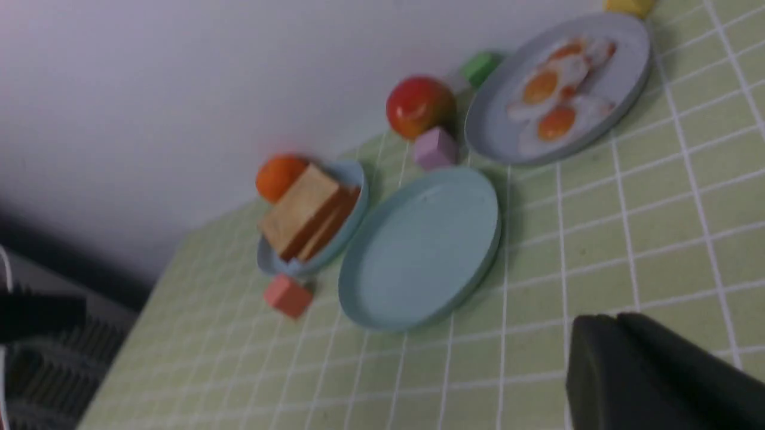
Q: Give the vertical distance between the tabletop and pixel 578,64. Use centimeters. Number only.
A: 1.7
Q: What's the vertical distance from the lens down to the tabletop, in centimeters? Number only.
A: 31.6
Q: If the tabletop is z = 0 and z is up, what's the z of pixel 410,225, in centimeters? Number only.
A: 0.0
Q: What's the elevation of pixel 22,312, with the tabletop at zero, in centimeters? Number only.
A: 24.3
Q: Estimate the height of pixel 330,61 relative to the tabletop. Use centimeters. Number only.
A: 11.5
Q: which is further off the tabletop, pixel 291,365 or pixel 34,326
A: pixel 34,326
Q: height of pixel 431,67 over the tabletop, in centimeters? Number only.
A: 4.0
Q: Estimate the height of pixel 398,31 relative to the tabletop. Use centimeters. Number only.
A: 9.9
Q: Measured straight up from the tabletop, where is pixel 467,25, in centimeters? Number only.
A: 6.2
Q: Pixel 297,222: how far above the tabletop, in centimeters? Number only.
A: 3.6
